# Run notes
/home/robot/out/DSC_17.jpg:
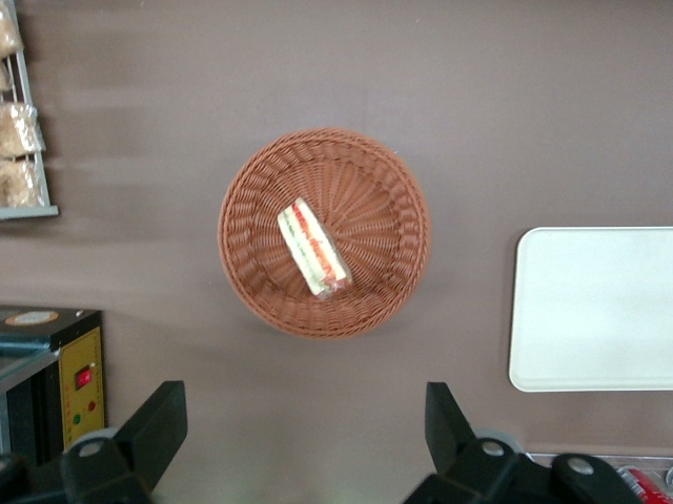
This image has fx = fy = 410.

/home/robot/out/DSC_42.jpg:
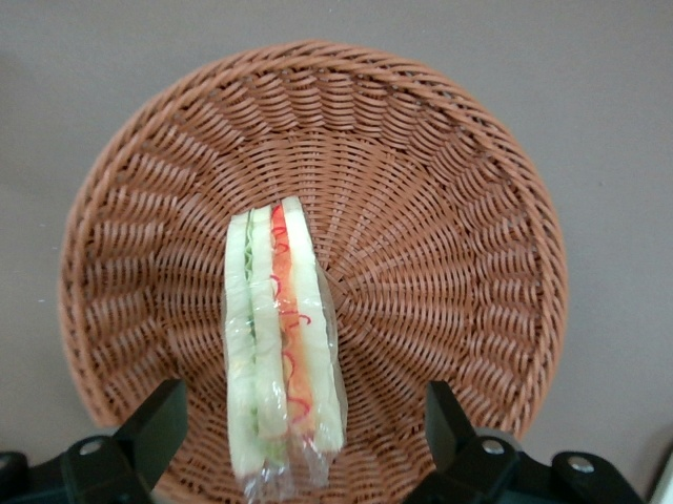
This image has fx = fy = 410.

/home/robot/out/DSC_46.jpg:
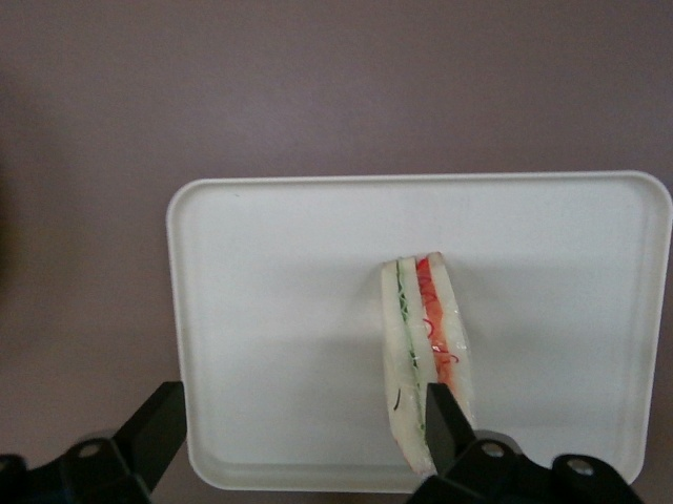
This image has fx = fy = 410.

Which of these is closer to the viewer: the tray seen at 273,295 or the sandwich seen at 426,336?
the sandwich

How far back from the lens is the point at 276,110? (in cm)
~30.8 cm

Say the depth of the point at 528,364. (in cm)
~32.5 cm

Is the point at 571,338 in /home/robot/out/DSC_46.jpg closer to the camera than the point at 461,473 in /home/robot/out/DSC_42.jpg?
no

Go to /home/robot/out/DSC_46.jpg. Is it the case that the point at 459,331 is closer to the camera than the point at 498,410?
yes

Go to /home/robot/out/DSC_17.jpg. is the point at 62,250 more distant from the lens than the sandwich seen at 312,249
yes

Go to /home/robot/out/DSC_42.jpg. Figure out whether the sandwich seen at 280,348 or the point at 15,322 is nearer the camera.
the sandwich seen at 280,348

